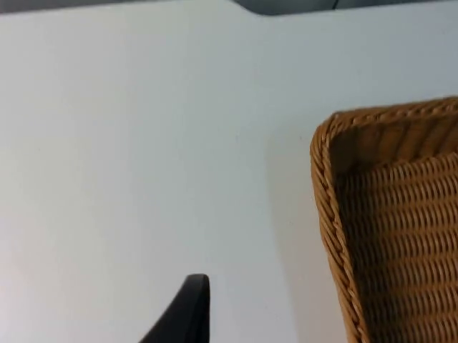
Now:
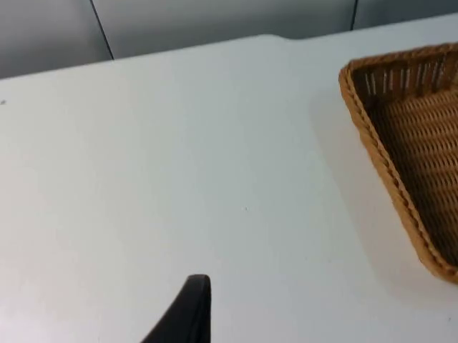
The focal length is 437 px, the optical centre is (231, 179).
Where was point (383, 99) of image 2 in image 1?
[366, 161]
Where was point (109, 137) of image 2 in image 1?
out of view
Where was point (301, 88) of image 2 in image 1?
[256, 118]
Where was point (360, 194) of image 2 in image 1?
[313, 313]
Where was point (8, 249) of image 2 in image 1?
out of view
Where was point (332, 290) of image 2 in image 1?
out of view
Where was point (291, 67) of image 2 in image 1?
[245, 77]
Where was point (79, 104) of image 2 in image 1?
out of view
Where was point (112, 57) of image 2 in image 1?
out of view
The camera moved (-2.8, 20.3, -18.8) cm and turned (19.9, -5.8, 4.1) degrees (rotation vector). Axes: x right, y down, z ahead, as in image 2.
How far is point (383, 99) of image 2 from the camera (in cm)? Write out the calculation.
Match in image 1: (366, 161)
Lens distortion: small
With the camera's turn undone = (366, 161) rotated by (-19.9, 5.8, -4.1) degrees = (428, 307)
Disparity in y = 307 − 99 = 208 px
Pixels from centre = 307 − 179 = 128 px
Depth = (focal length × move down − pixels from centre × move ahead) ÷ disparity = (437 × 20.3 − 128 × (-18.8)) ÷ 208 = (8871.1 − (-2406.4)) ÷ 208 = 11277.5 ÷ 208 = 54.2 cm
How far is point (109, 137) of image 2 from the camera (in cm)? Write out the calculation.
Match in image 1: out of view, so can't triangulate
Depth ≈ 56.1 cm
